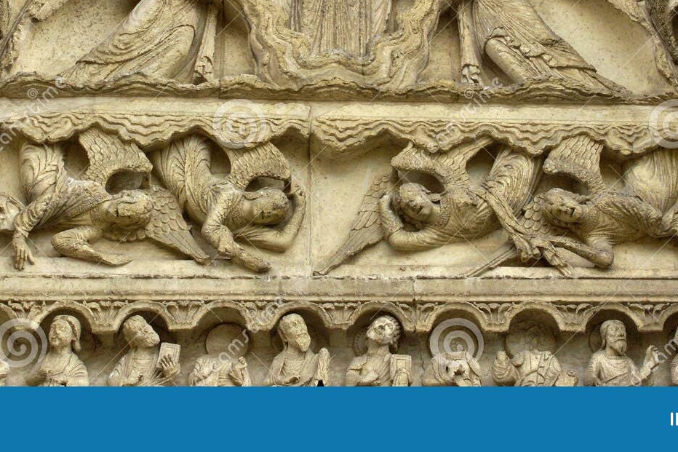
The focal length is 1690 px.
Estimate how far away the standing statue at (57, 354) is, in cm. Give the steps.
Edges: (58, 314), (58, 385)
True size ≈ 30.8 cm
Size in pixels = 385 - 314 = 71 px
Depth = focal length * true size / size in pixels = 1690 * 30.8 / 71 = 733.1 cm
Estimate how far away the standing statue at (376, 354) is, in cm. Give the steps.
Edges: (382, 314), (382, 385)
True size ≈ 31.3 cm
Size in pixels = 385 - 314 = 71 px
Depth = focal length * true size / size in pixels = 1690 * 31.3 / 71 = 745.0 cm
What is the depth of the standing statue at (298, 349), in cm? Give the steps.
Edges: (298, 313), (298, 385)
True size ≈ 31.8 cm
Size in pixels = 385 - 313 = 72 px
Depth = focal length * true size / size in pixels = 1690 * 31.8 / 72 = 746.4 cm
